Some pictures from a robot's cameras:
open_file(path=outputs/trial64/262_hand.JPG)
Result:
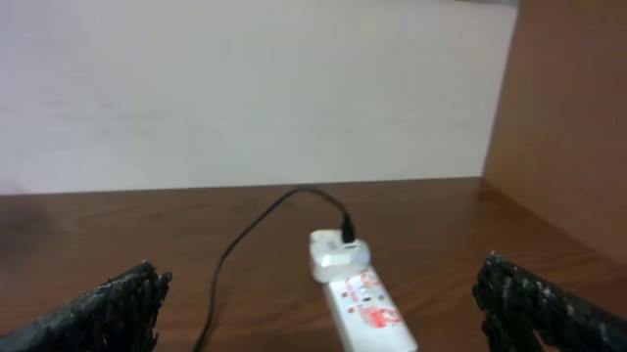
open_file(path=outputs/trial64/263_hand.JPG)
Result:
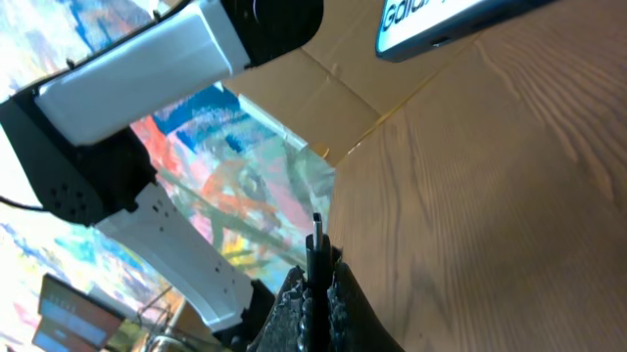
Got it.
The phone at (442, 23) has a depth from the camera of 7.0 centimetres.
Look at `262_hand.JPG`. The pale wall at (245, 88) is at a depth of 56.3 centimetres.
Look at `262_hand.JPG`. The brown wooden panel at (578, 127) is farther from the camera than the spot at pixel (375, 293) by 14.2 centimetres.
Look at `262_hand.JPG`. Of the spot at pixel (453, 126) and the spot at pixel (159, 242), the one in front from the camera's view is the spot at pixel (159, 242).
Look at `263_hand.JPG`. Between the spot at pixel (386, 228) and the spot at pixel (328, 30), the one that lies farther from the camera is the spot at pixel (328, 30).
